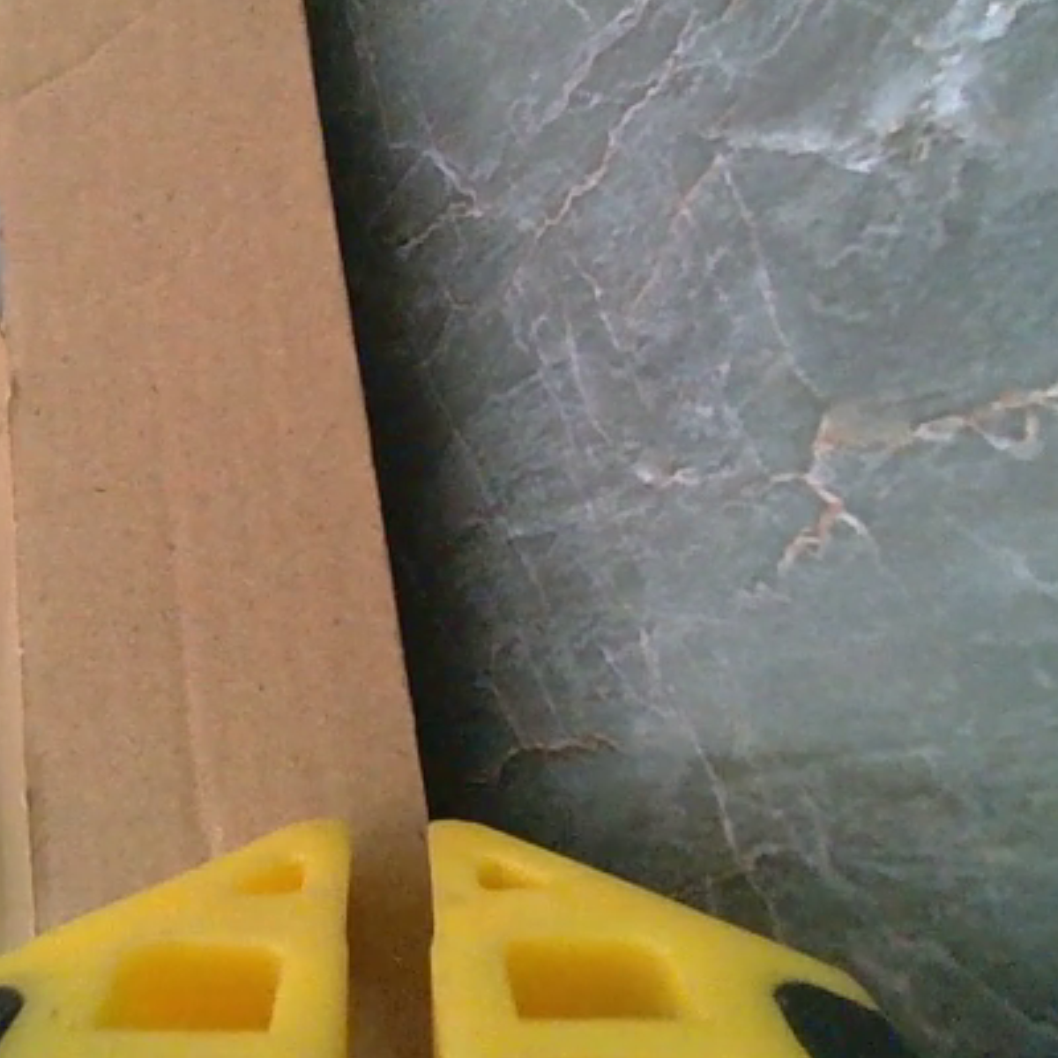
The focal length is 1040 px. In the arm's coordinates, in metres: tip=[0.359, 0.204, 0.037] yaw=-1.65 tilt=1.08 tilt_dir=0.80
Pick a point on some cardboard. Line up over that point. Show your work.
Cardboard: pixel (136, 670)
Where the gripper would land: (552, 847)
Error right in the picture ≈ -0.024 m
Error up in the picture ≈ 0.018 m
Picture right, in the arm's axes = (cos(yaw), sin(yaw)) = (cos(-1.65), sin(-1.65)) = (-0.079, -0.997)
Picture up, in the arm's axes = (-sin(yaw), cos(yaw)) = (0.997, -0.079)
Move = error right × picture right + error up × picture up = -0.024 × (-0.079, -0.997) + 0.018 × (0.997, -0.079) = (0.020, 0.023) m
New position = tip + move = (0.359, 0.204) + (0.020, 0.023) = (0.379, 0.227) m
Length of the move = √(0.020² + 0.023²) = 0.030 m
Already lined up (within 0.02 m)? 0.030 ≥ 0.02, so no
